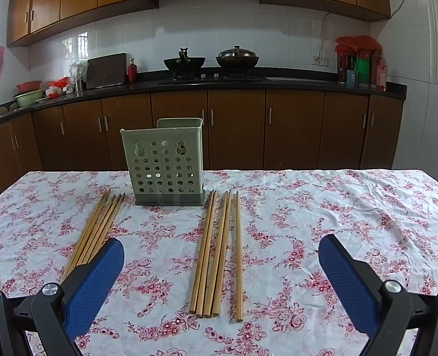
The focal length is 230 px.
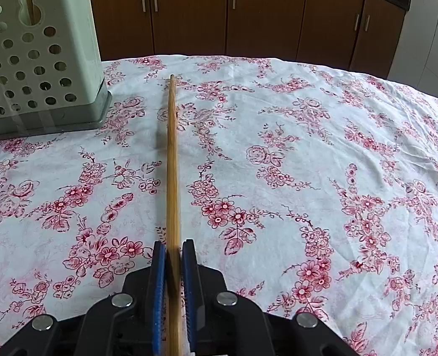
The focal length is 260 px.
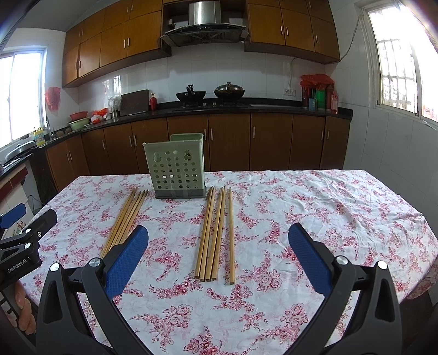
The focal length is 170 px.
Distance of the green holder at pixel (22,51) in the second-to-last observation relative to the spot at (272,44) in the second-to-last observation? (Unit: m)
The 3D distance between the spot at (272,44) in the second-to-last observation and the green holder at pixel (22,51) in the second-to-last observation comes to 1.36 m.
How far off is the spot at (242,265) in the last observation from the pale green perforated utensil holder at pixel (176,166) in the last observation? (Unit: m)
The real-world distance between the pale green perforated utensil holder at pixel (176,166) in the last observation and the spot at (242,265) in the last observation is approximately 0.24 m.
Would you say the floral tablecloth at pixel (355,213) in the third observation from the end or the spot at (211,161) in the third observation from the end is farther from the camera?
Of the two, the floral tablecloth at pixel (355,213) in the third observation from the end and the spot at (211,161) in the third observation from the end, the farther is the spot at (211,161) in the third observation from the end.
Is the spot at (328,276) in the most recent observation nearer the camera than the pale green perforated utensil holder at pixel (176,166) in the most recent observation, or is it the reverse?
The spot at (328,276) in the most recent observation and the pale green perforated utensil holder at pixel (176,166) in the most recent observation differ in depth, and the closer of them is the spot at (328,276) in the most recent observation.
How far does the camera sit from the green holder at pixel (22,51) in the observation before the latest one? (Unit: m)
The distance between the camera and the green holder at pixel (22,51) in the observation before the latest one comes out to 0.13 m.
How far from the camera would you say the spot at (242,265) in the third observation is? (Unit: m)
The range from the camera to the spot at (242,265) in the third observation is 0.23 m.
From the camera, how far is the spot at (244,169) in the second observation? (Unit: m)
The picture puts the spot at (244,169) in the second observation at a depth of 0.17 m.
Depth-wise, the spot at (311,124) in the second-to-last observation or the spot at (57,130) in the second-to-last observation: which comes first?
From the camera's viewpoint, the closer of the spot at (311,124) in the second-to-last observation and the spot at (57,130) in the second-to-last observation is the spot at (57,130) in the second-to-last observation.
